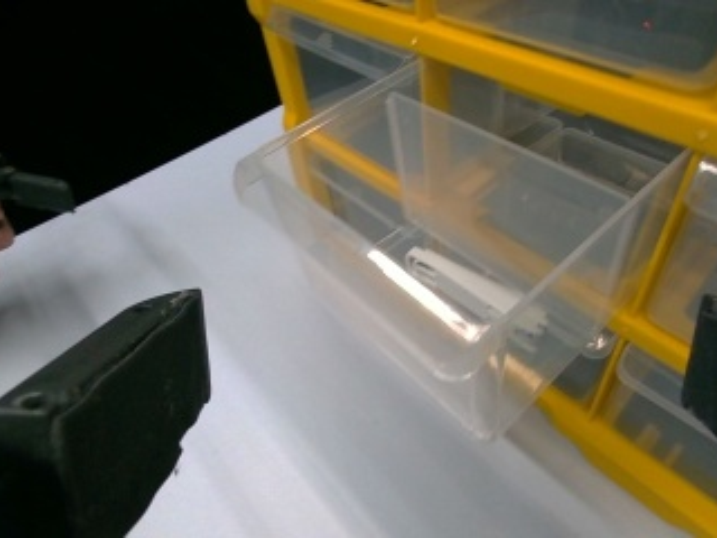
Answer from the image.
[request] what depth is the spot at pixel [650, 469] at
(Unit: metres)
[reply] 0.243 metres.
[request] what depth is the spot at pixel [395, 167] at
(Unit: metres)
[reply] 0.241 metres.
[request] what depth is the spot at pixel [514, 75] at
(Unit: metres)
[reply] 0.176 metres.
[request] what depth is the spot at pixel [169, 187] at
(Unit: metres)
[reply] 0.535 metres.
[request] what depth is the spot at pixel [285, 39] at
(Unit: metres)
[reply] 0.279 metres.
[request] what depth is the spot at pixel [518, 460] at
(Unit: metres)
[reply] 0.281 metres.
